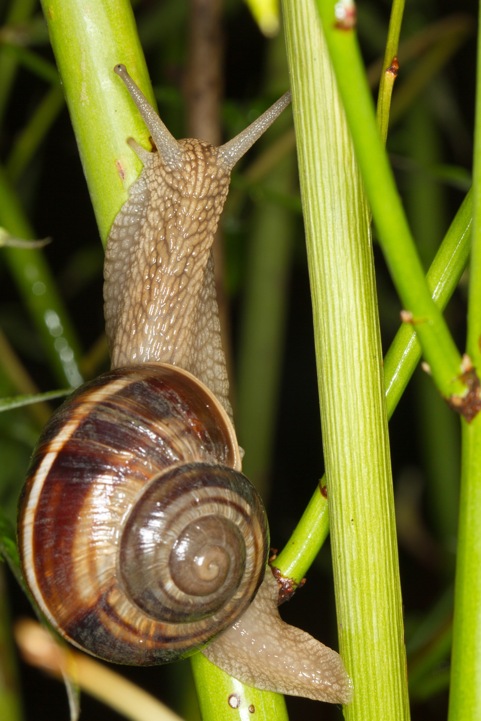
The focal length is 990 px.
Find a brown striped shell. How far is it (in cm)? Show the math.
Pixel: (141, 518)
Endpoints: (135, 366), (146, 665)
Apparent size = sqrt((146 - 135)^2 + (665 - 366)^2) = 299 px
Real size: about 3.5 cm
Depth = focal length * real size / apparent size = 990 * 3.5 / 299 = 11.6 cm
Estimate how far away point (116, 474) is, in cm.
11.5
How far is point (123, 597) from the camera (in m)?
0.114
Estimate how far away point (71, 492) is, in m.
0.113
